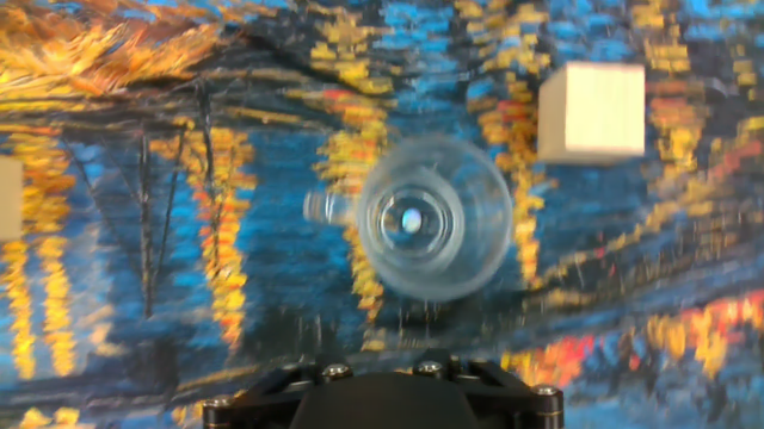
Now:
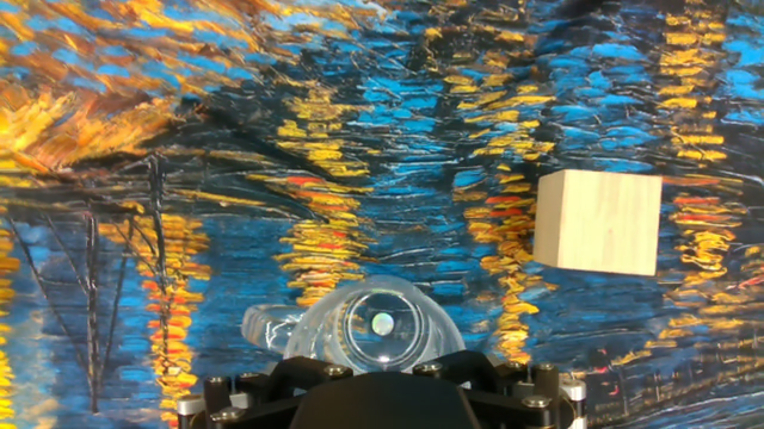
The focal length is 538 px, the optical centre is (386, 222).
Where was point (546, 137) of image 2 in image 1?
[543, 51]
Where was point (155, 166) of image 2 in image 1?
[202, 87]
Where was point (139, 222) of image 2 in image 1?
[189, 137]
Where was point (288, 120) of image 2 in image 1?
[319, 43]
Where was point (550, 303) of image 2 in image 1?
[554, 197]
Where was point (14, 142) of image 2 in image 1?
[72, 67]
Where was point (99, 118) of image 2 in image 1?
[148, 46]
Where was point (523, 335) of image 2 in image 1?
[532, 226]
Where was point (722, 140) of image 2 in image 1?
[686, 51]
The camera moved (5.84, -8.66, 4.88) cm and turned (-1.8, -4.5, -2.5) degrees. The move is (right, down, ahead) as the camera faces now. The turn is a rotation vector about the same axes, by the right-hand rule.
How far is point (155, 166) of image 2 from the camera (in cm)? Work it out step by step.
Same point in image 1: (202, 87)
Lens distortion: small
With the camera's turn undone = (202, 87) rotated by (1.8, 4.5, 2.5) degrees = (253, 65)
Parallax in y = 65 − 166 = -101 px
Pixels from centre = 65 − 222 = -157 px
Depth = (focal length × move down − pixels from centre × move ahead) / parallax = (538 × (-8.66) − (-157) × 4.88) / (-101) = (-4659.08 − (-766.16)) / (-101) = -3892.92 / (-101) = 38.5 cm
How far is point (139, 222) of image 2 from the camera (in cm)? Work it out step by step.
Same point in image 1: (189, 137)
Lens distortion: small
With the camera's turn undone = (189, 137) rotated by (1.8, 4.5, 2.5) degrees = (239, 114)
Parallax in y = 114 − 222 = -108 px
Pixels from centre = 114 − 222 = -108 px
Depth = (focal length × move down − pixels from centre × move ahead) / parallax = (538 × (-8.66) − (-108) × 4.88) / (-108) = (-4659.08 − (-527.04)) / (-108) = -4132.04 / (-108) = 38.3 cm
